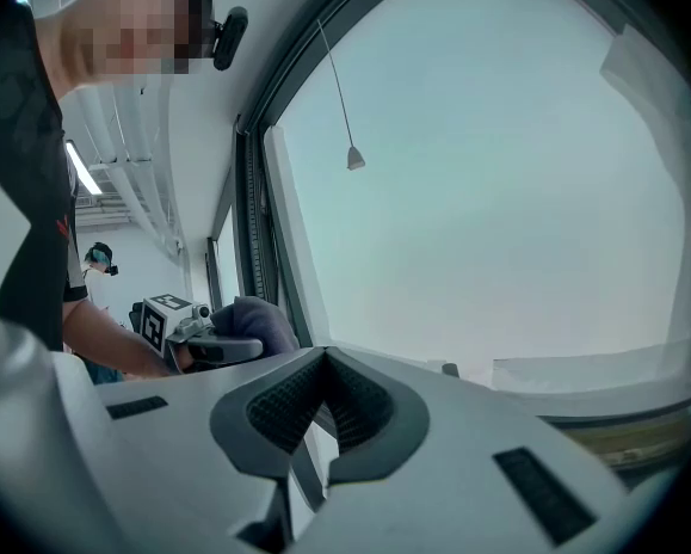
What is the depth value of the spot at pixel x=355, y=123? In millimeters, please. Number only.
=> 289
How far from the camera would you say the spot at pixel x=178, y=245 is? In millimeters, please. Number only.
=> 2362
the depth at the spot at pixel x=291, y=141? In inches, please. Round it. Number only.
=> 17
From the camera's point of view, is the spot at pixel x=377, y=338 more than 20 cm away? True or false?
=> true
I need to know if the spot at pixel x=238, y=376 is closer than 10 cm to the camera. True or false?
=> true
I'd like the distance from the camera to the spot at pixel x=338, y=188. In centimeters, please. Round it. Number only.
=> 36
